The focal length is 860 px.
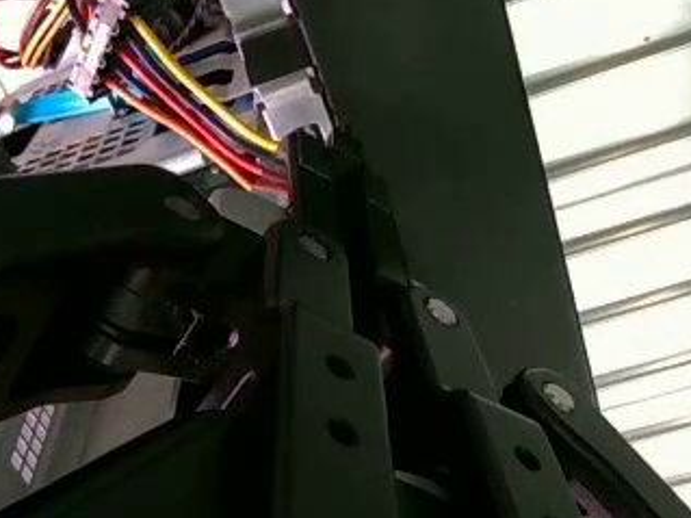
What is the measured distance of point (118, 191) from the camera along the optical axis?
0.108 meters

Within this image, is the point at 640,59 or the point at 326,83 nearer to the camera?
the point at 326,83

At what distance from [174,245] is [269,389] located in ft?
0.091

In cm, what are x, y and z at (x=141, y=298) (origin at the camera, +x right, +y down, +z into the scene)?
(-2.6, 0.5, 10.9)

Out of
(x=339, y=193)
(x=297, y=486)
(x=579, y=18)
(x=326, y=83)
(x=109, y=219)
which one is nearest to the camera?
(x=297, y=486)

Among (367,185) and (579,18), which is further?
(579,18)

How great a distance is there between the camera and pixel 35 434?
27.2 centimetres

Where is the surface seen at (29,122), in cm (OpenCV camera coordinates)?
(-9.9, -4.3, 26.1)

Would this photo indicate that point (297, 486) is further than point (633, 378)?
No

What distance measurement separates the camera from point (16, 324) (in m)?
0.095

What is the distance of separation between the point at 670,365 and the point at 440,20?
1.046ft

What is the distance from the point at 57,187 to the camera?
0.102 m

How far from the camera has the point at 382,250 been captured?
0.132 m

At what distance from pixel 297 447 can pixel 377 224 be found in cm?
6.4

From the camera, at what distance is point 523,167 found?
175mm

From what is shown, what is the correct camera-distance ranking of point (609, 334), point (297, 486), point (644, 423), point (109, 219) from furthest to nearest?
point (644, 423)
point (609, 334)
point (109, 219)
point (297, 486)

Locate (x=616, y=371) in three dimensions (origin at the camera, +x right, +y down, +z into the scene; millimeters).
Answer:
(130, 55, 430)

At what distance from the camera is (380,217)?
140 millimetres

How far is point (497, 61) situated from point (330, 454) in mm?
104

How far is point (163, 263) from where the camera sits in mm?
108

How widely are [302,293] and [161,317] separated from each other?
0.065 feet

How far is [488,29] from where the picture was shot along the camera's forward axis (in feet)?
0.525

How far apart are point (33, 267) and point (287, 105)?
0.087 m
